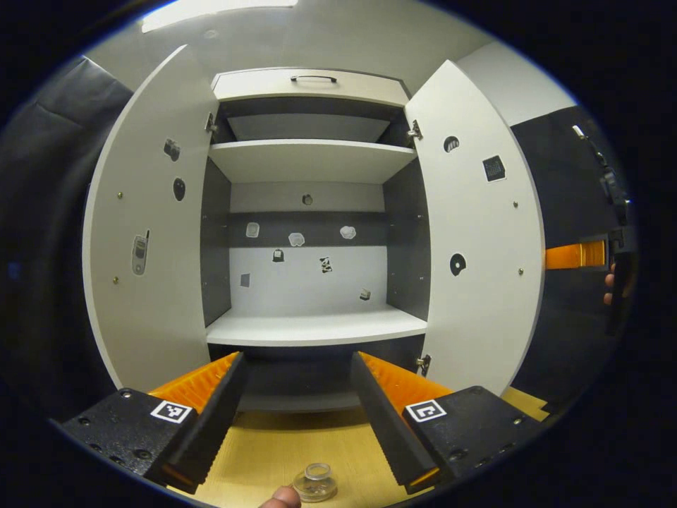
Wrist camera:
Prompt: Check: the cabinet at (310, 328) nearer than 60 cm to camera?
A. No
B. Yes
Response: B.

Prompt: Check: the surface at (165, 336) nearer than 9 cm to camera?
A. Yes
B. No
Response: B.

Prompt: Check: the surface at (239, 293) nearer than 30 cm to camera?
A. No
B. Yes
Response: A.

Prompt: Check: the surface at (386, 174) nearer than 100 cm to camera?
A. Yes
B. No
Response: A.

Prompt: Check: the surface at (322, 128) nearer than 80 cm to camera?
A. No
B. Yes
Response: B.

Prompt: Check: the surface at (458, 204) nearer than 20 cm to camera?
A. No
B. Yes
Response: A.

